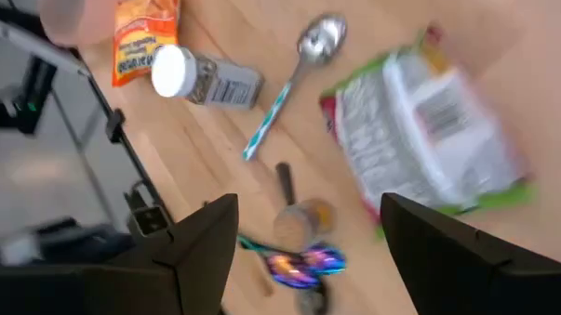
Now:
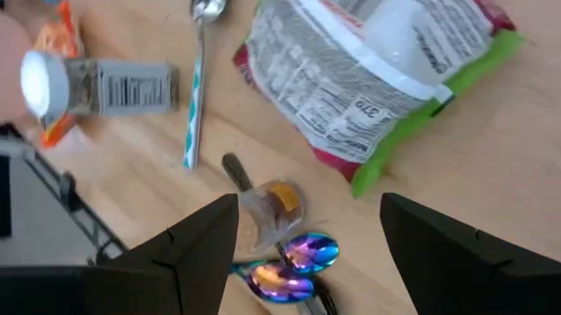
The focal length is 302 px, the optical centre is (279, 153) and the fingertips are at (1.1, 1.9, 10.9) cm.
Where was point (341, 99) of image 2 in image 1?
[401, 179]
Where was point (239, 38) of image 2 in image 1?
[329, 82]
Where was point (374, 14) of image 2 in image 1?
[447, 139]
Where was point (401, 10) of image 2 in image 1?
[465, 148]
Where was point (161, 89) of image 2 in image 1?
[248, 92]
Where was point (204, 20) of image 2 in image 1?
[306, 56]
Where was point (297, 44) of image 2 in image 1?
[384, 128]
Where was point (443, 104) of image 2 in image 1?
[466, 210]
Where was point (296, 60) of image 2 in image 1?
[377, 140]
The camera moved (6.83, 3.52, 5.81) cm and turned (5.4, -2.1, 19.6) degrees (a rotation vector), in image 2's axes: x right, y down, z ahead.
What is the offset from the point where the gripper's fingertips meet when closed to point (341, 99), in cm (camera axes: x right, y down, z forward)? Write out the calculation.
In image 1: (401, 179)
Lens distortion: small
Without the rotation = (401, 179) rotated by (-5.4, 2.1, -19.6) degrees = (421, 163)
Parallax in x = 421 - 341 = 80 px
Pixels from centre = 421 - 279 = 142 px
Depth = (focal length · move right - pixels from centre · move ahead) / parallax = (302 · 6.83 - 142 · 5.81) / 80 = (2062.66 - 825.02) / 80 = 1237.64 / 80 = 15.5 cm
Right of the camera = (x - centre x) · depth / focal length = (341 - 279) · 15.5 / 302 = 3.2 cm
Down from the camera = (y - centre y) · depth / focal length = (99 - 153) · 15.5 / 302 = -2.8 cm
From the fingertips = (right, down, depth) - fingertips = (3.2, -2.8, 15.5) - (1.1, 1.9, 10.9) = (2.1, -4.7, 4.6) cm
Between the fingers? no
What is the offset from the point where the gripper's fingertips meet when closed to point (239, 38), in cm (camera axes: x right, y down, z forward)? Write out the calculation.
In image 1: (329, 82)
Lens distortion: small
Without the rotation = (329, 82) rotated by (-5.4, 2.1, -19.6) degrees = (318, 96)
Parallax in x = 318 - 239 = 79 px
Pixels from centre = 318 - 279 = 39 px
Depth = (focal length · move right - pixels from centre · move ahead) / parallax = (302 · 6.83 - 39 · 5.81) / 79 = (2062.66 - 226.59) / 79 = 1836.07 / 79 = 23.2 cm
Right of the camera = (x - centre x) · depth / focal length = (239 - 279) · 23.2 / 302 = -3.1 cm
Down from the camera = (y - centre y) · depth / focal length = (38 - 153) · 23.2 / 302 = -8.8 cm
From the fingertips = (right, down, depth) - fingertips = (-3.1, -8.8, 23.2) - (1.1, 1.9, 10.9) = (-4.2, -10.7, 12.3) cm
Between the fingers? no
